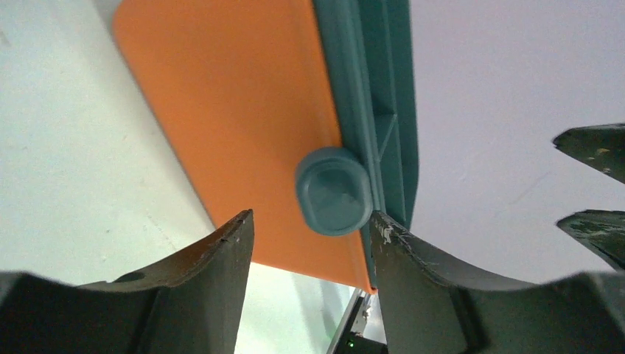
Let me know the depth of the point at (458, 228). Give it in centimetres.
69.0 centimeters
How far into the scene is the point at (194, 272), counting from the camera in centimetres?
7.7 centimeters
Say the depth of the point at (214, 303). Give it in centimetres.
8.7 centimeters
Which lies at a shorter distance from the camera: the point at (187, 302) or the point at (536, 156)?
the point at (187, 302)
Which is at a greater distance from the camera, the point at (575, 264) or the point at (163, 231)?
the point at (575, 264)
